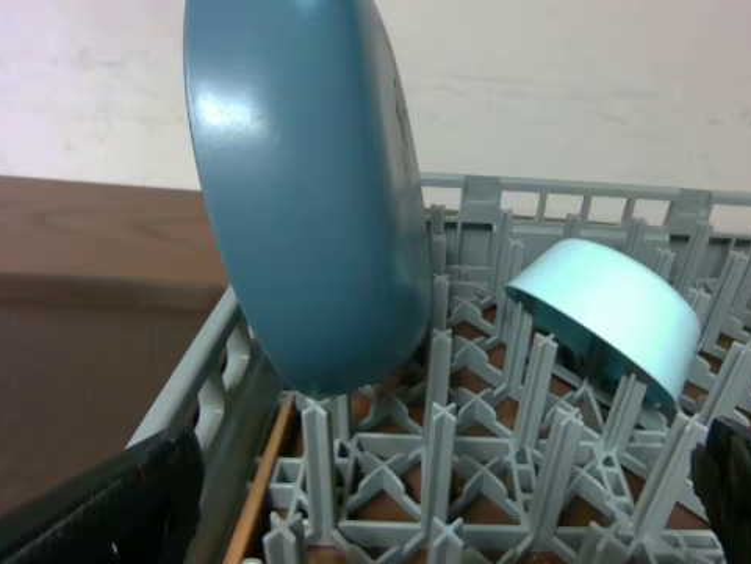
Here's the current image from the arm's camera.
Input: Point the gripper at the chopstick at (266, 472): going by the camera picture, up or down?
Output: down
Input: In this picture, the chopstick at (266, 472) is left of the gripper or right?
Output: left
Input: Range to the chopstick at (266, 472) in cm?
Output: 26.4
